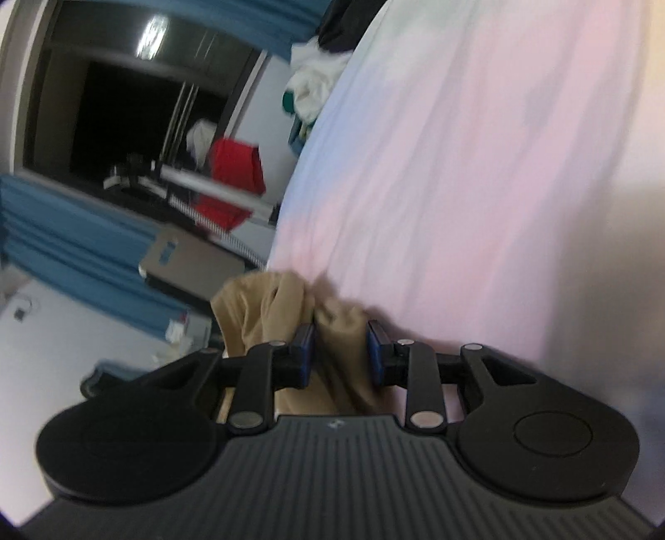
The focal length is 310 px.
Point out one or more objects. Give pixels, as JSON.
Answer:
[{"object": "tan T-shirt", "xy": [346, 331]}]

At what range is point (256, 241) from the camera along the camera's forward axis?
1.536 metres

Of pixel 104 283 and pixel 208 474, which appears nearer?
pixel 208 474

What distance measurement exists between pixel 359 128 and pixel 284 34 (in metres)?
1.237

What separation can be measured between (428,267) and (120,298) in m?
2.387

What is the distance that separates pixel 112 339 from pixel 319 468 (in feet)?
7.781

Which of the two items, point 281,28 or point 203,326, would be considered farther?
point 203,326

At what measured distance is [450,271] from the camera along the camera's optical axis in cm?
10.3

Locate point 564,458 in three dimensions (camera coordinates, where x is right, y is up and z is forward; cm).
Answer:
(4.6, -4.0, 4.1)

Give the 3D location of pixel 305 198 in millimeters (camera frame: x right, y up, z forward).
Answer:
(-30, 60, 277)

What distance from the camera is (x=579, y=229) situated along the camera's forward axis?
62 mm

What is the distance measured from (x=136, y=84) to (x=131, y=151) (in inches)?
18.17

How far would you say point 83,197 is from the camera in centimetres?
152.0

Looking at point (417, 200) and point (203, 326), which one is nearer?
point (417, 200)

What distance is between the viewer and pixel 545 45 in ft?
0.253

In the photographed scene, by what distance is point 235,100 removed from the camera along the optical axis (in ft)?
4.266

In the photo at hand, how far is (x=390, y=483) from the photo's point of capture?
0.043 meters

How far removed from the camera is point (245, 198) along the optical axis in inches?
38.83
